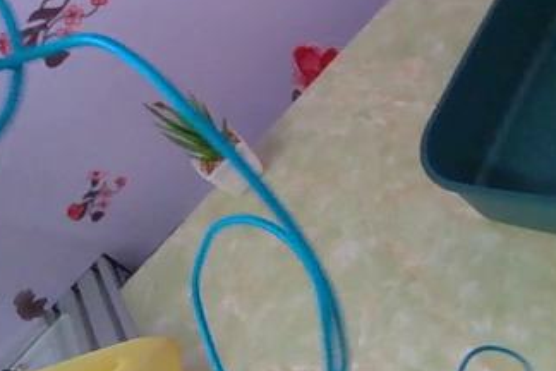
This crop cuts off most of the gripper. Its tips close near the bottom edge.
<question>how far in front of the tool tip is the teal bin at pixel <543, 131>, along the approach
Give it in inches. A rough figure will do.</question>
<answer>15</answer>
<question>If you want to line up with the teal bin at pixel <543, 131>, is it a left or a right move?</question>
<answer>right</answer>
